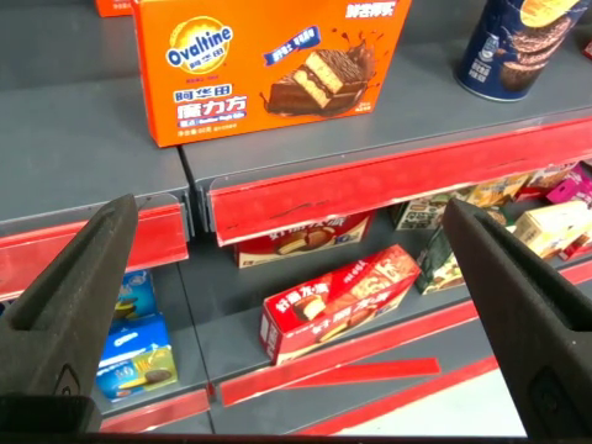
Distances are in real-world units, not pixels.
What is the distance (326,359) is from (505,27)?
0.486m

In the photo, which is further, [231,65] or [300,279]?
[300,279]

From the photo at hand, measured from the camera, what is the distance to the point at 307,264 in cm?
71.0

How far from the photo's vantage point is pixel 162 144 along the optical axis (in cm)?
26.7

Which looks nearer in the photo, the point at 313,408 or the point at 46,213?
the point at 46,213

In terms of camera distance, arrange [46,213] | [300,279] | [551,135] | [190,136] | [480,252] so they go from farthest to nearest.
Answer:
[300,279]
[551,135]
[190,136]
[46,213]
[480,252]

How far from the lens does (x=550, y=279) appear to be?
0.091 meters

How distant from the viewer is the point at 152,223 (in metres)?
0.245

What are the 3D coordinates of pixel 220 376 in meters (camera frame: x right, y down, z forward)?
(-0.109, 0.222, 0.569)

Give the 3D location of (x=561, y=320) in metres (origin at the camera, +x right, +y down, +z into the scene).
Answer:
(0.053, 0.020, 0.084)

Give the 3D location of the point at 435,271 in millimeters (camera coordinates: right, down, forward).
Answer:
(228, 82, 677)

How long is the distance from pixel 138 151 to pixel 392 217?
0.605 metres

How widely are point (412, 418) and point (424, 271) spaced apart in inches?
21.23

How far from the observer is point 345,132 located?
30.4cm

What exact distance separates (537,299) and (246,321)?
57.1cm

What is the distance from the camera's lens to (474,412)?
41.75 inches

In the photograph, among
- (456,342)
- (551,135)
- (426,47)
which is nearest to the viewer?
(551,135)

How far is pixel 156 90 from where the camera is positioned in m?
0.235

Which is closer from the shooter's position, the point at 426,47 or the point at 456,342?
the point at 426,47

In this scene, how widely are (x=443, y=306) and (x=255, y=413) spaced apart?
453 millimetres

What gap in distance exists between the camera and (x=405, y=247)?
2.505ft

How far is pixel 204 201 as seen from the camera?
258mm

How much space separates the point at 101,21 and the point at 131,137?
17.6cm
